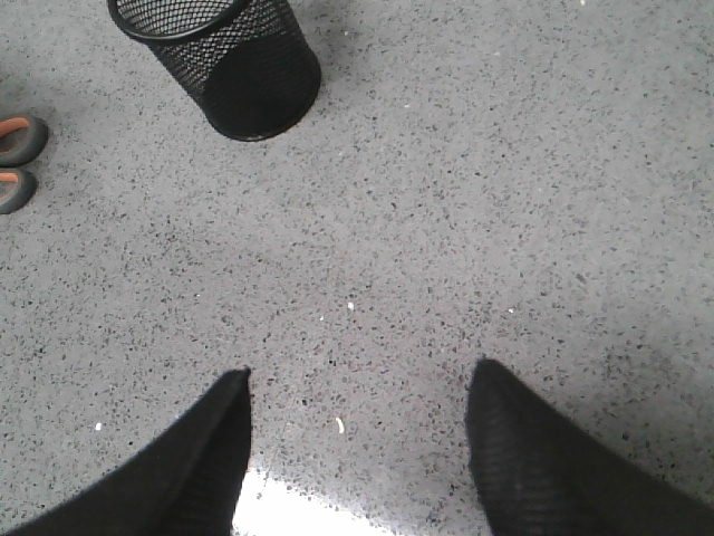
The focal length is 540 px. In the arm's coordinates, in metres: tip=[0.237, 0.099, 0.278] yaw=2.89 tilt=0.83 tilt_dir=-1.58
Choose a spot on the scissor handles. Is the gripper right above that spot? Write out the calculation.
Scissor handles: pixel (16, 163)
Where the gripper would land: (452, 461)
Error right in the picture ≈ -0.285 m
Error up in the picture ≈ 0.210 m
Picture right, in the arm's axes = (cos(yaw), sin(yaw)) = (cos(2.89), sin(2.89)) = (-0.969, 0.249)
Picture up, in the arm's axes = (-sin(yaw), cos(yaw)) = (-0.249, -0.969)
Move = error right · picture right + error up · picture up = -0.285 · (-0.969, 0.249) + 0.210 · (-0.249, -0.969) = (0.224, -0.274) m
New position = tip + move = (0.237, 0.099) + (0.224, -0.274) = (0.461, -0.175) m
Length of the move = √(0.224² + (-0.274)²) = 0.354 m
Lined up (within 0.02 m)? 0.354 ≥ 0.02, so no
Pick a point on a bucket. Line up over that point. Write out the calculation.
Bucket: pixel (223, 60)
Where the gripper would land: (452, 461)
Error right in the picture ≈ -0.092 m
Error up in the picture ≈ 0.196 m
Picture right, in the arm's axes = (cos(yaw), sin(yaw)) = (cos(2.89), sin(2.89)) = (-0.969, 0.249)
Picture up, in the arm's axes = (-sin(yaw), cos(yaw)) = (-0.249, -0.969)
Move = error right · picture right + error up · picture up = -0.092 · (-0.969, 0.249) + 0.196 · (-0.249, -0.969) = (0.040, -0.213) m
New position = tip + move = (0.237, 0.099) + (0.040, -0.213) = (0.277, -0.114) m
Length of the move = √(0.040² + (-0.213)²) = 0.217 m
Already lined up (within 0.02 m)? 0.217 ≥ 0.02, so no
